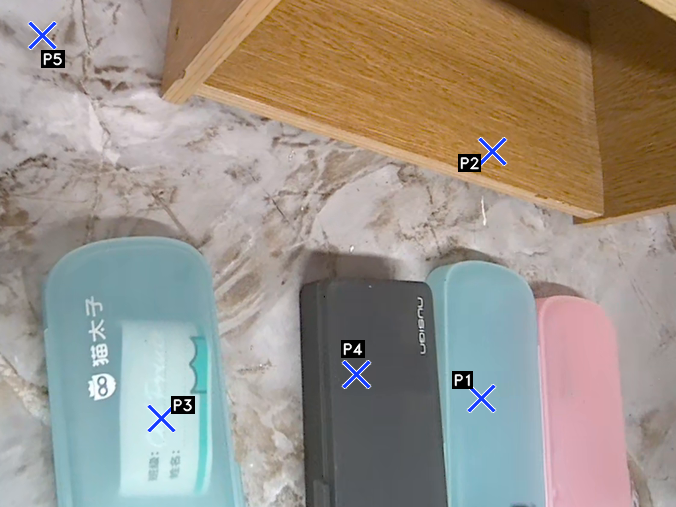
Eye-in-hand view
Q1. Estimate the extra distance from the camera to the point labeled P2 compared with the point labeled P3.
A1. roughly 5.6 in

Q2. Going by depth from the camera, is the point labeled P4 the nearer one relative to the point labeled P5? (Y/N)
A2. N

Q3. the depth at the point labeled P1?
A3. roughly 13.5 in

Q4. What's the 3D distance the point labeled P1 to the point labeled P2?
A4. roughly 5.4 in

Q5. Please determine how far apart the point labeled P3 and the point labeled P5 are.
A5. roughly 6.6 in

